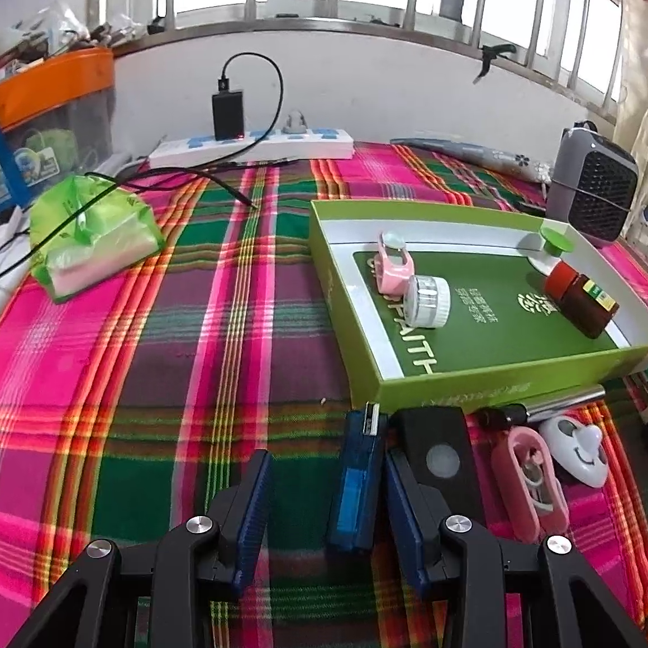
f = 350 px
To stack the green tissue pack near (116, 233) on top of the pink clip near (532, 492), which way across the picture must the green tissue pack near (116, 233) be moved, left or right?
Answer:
right
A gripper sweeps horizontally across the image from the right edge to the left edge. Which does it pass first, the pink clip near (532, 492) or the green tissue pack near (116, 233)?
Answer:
the pink clip
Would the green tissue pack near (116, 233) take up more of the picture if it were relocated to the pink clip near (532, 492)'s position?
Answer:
yes
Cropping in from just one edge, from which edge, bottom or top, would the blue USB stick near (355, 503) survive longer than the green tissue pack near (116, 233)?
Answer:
top
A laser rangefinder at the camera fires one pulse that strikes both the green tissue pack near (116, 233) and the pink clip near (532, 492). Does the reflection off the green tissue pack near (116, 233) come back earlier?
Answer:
no
